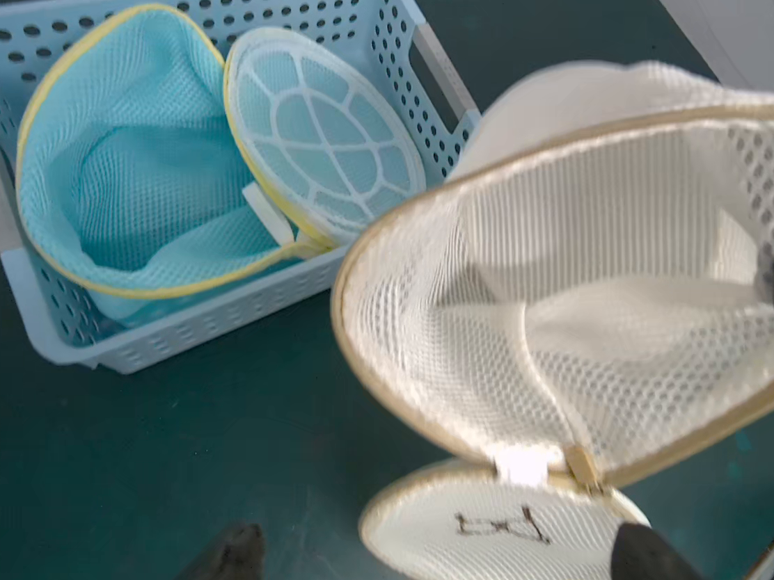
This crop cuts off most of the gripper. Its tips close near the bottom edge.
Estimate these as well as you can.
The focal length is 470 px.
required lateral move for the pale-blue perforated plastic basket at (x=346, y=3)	left
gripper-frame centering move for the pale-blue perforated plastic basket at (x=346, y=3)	left by 0.076 meters, up by 0.109 meters
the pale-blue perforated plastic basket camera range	0.391 meters
